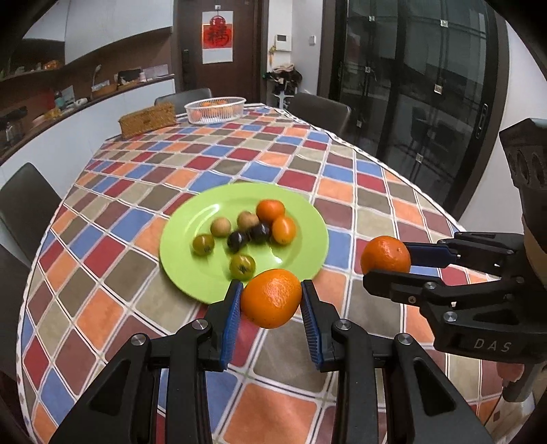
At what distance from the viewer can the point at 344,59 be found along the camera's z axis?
1.308 m

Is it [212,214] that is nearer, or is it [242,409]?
[242,409]

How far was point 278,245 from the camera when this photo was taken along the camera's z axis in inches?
10.62

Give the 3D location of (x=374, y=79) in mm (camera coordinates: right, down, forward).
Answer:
(791, -1167, 1142)

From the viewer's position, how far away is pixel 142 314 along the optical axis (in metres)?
0.193

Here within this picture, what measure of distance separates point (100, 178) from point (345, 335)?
652mm

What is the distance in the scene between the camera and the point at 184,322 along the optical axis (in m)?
0.193

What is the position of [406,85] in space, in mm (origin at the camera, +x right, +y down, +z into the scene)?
(892, -965, 912)

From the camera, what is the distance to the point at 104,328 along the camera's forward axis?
171 mm

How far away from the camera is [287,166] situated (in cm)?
44.5

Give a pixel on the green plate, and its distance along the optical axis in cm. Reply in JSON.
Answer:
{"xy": [191, 219], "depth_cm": 28.9}

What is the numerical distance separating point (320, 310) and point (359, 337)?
0.025 m

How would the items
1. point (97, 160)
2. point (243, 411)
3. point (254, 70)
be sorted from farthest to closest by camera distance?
point (254, 70) > point (97, 160) > point (243, 411)

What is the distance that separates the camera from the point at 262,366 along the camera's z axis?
0.546 ft

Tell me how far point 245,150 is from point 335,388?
0.516 metres

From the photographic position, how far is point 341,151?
1.753ft

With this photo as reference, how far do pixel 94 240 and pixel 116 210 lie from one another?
0.266 feet

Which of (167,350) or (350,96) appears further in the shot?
(350,96)
